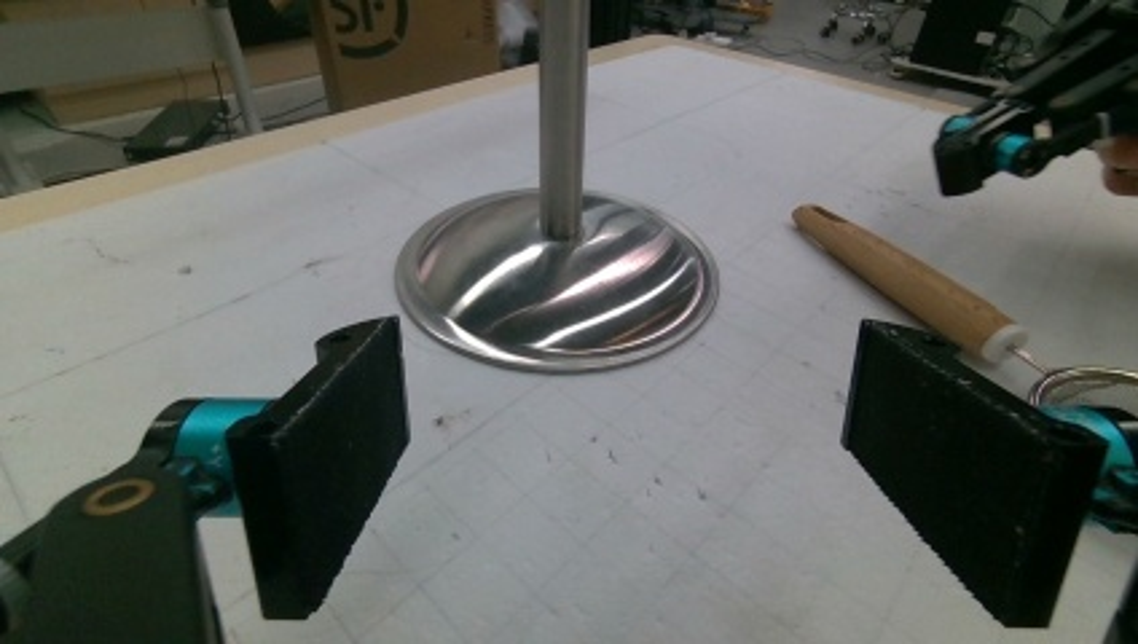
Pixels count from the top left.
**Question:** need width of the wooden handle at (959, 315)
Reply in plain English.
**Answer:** In reality, the wooden handle at (959, 315) is 1.9 centimetres wide.

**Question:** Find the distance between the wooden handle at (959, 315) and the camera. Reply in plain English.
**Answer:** The wooden handle at (959, 315) has a depth from the camera of 23.3 centimetres.

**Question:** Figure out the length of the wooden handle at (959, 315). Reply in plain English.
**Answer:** Along its longest axis, the wooden handle at (959, 315) measures 12.0 centimetres.

